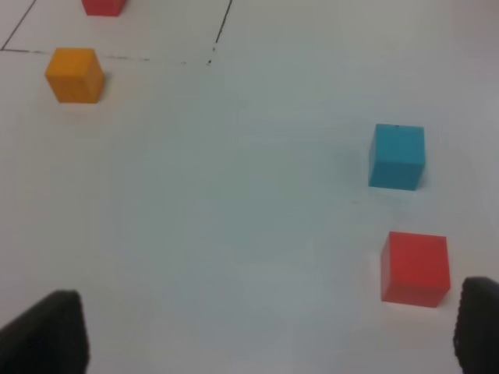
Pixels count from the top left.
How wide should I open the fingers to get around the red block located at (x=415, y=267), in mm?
around 49 mm

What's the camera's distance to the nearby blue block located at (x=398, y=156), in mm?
around 396 mm

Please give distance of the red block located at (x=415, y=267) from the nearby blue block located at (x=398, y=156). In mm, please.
around 102 mm

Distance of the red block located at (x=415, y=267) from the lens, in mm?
around 338 mm

